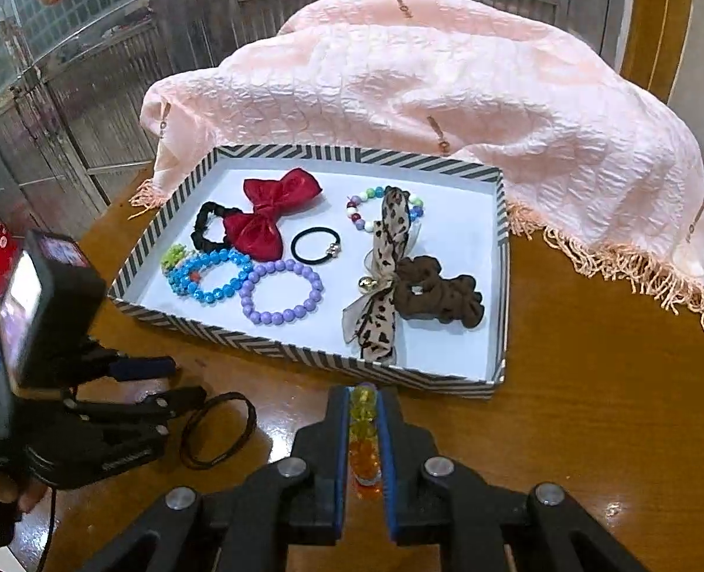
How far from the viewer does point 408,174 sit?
1.190 ft

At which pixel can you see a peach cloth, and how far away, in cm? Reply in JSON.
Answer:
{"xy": [432, 73], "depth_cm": 37.0}

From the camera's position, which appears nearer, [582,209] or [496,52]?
[582,209]

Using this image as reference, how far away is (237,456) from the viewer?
21.9 cm

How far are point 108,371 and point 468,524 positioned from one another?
0.244m

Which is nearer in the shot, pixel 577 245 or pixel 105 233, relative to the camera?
pixel 577 245

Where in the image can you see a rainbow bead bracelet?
[363,440]

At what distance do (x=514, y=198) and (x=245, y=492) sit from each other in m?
0.369

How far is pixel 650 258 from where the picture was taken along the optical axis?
263 millimetres

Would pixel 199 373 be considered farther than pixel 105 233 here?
No

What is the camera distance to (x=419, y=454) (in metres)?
0.085

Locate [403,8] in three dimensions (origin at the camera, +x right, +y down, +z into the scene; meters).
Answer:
(0.076, -0.428, 0.427)

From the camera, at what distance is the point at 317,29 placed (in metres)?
0.433

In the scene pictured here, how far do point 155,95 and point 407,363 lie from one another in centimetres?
47.7

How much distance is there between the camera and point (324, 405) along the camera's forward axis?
239mm

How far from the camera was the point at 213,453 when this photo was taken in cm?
22.1

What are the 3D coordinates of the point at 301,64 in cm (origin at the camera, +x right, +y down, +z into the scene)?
(-6.1, -26.2, 36.5)

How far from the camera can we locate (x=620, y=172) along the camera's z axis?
247mm

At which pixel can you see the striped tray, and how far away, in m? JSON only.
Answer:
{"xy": [315, 352], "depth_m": 0.227}

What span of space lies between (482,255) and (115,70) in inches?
40.44
